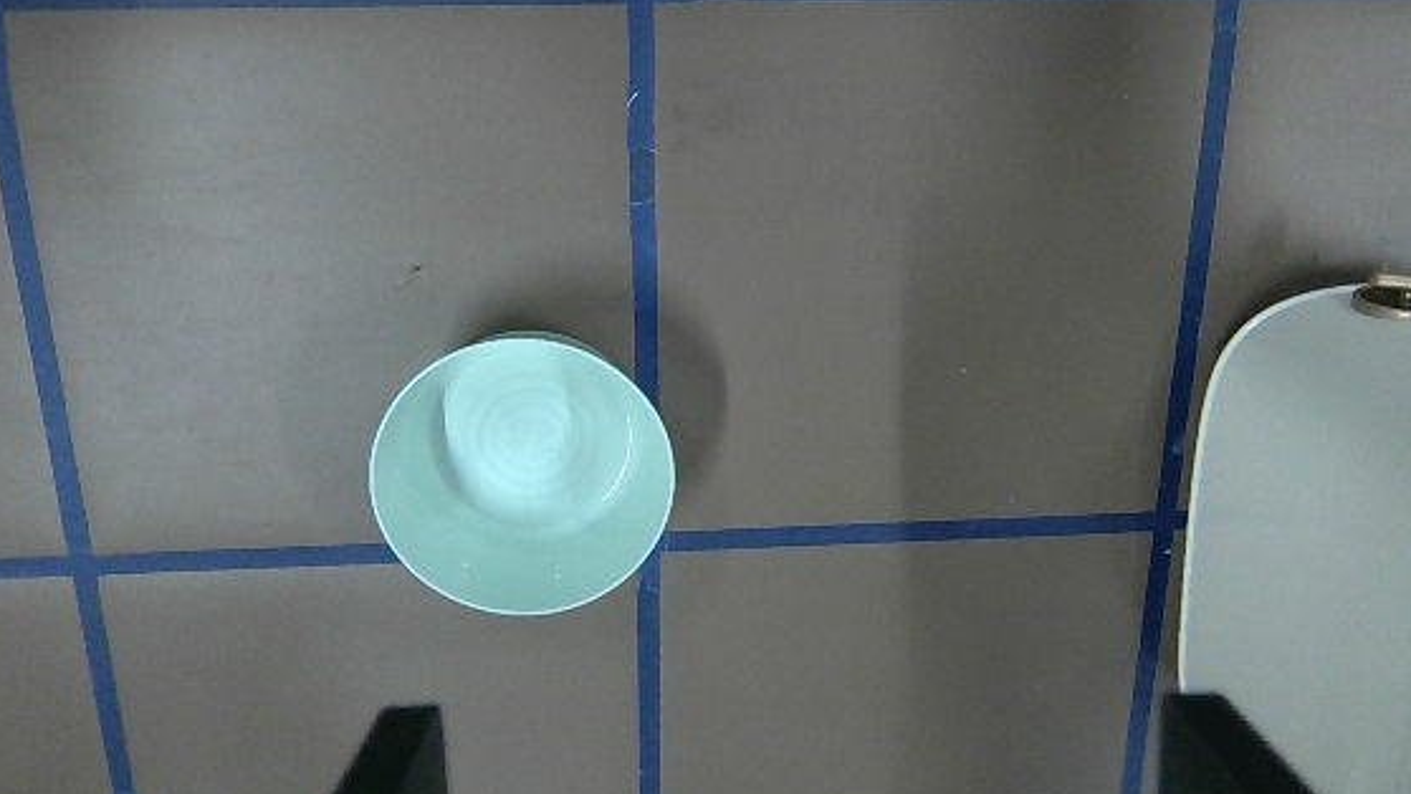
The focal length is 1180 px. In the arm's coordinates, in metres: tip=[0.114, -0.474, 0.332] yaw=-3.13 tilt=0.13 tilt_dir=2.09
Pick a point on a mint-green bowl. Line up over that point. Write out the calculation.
Mint-green bowl: pixel (522, 476)
Spot straight below the gripper: (684, 255)
Offset right in the image ≈ -0.073 m
Offset up in the image ≈ -0.097 m
Image right, in the arm's axes = (cos(yaw), sin(yaw)) = (cos(-3.13), sin(-3.13)) = (-1.000, -0.012)
Image up, in the arm's axes = (-sin(yaw), cos(yaw)) = (0.012, -1.000)
Move = offset right · image right + offset up · image up = -0.073 · (-1.000, -0.012) + (-0.097) · (0.012, -1.000) = (0.072, 0.098) m
New position = tip + move = (0.114, -0.474) + (0.072, 0.098) = (0.186, -0.376) m
Distance to move = √(0.072² + 0.098²) = 0.122 m
Lined up before the move (within 0.02 m)? 0.122 ≥ 0.02, so no
